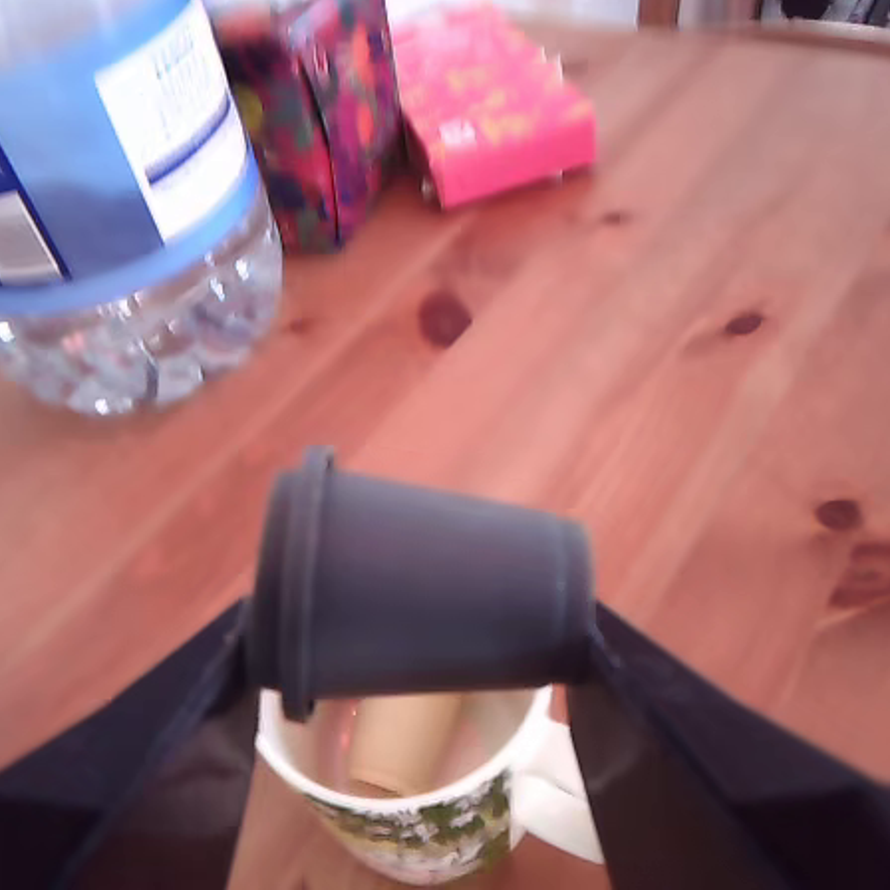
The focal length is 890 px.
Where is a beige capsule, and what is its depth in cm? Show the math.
Pixel: (406, 738)
Edges: (350, 744), (451, 744)
Span in the image = 451 - 350 = 101 px
Actual span: about 3.1 cm
Depth = focal length * actual span / span in the image = 890 * 3.1 / 101 = 27.3 cm
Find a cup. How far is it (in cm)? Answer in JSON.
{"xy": [416, 801], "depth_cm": 20.5}
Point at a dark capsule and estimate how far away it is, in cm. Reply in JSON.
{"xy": [422, 593], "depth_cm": 11.6}
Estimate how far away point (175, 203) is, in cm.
35.4
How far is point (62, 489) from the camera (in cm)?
40.1
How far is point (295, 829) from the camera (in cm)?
28.3
